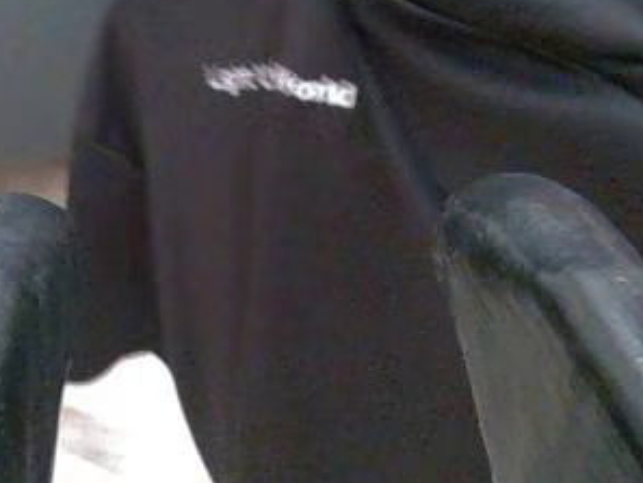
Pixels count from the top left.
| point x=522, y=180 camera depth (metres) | 0.096 |
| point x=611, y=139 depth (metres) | 0.246 |
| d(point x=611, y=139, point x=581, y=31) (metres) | 0.030 |
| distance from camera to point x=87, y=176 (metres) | 0.428 |
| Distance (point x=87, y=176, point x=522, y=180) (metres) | 0.360 |
